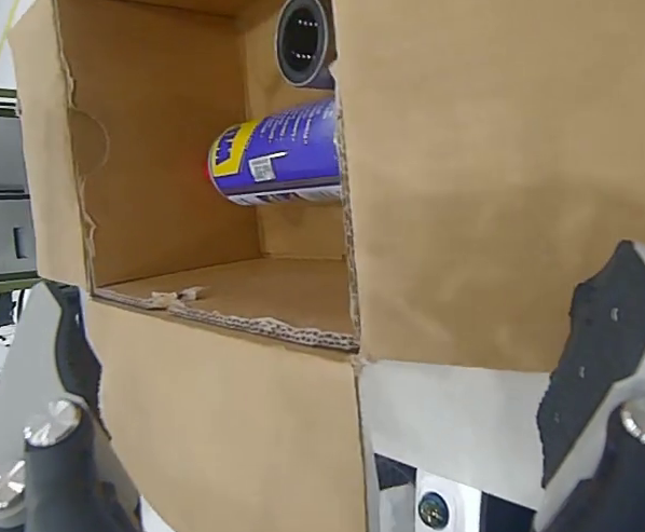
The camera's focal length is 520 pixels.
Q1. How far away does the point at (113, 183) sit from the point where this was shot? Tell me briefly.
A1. The point at (113, 183) is at a depth of 40.4 cm.

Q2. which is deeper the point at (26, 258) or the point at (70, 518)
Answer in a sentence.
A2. Comparing the point at (26, 258) with the point at (70, 518), the object at greater depth is the point at (26, 258).

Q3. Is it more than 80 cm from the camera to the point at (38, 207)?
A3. no

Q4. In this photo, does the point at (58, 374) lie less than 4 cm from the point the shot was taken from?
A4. no

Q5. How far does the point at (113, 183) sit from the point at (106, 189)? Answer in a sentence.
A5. The direct distance between the point at (106, 189) and the point at (113, 183) works out to 0.7 cm.

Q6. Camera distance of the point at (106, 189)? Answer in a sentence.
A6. In camera coordinates, the point at (106, 189) has a depth of 40.1 cm.

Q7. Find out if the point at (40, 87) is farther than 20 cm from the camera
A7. yes

